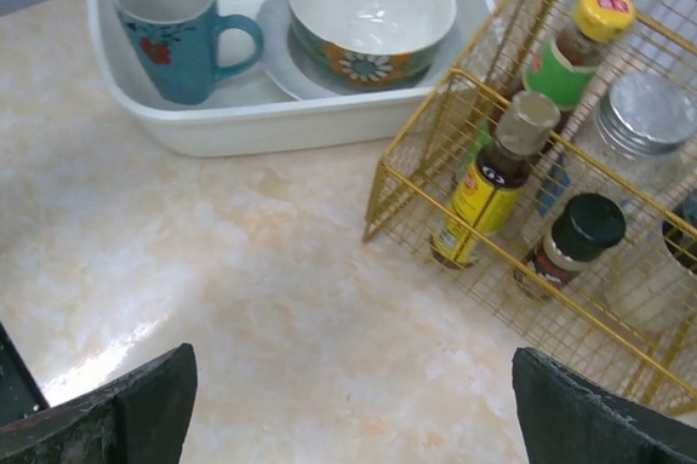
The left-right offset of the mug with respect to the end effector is 15 centimetres to the left.
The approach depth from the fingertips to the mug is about 33 centimetres.
